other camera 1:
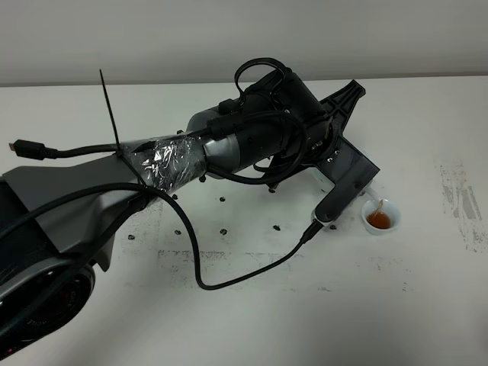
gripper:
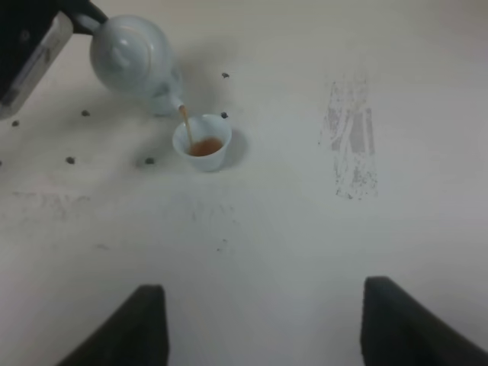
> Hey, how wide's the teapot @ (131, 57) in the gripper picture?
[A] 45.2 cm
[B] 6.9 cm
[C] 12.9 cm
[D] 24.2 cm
B
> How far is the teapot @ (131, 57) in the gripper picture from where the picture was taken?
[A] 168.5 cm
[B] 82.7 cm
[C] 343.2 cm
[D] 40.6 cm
D
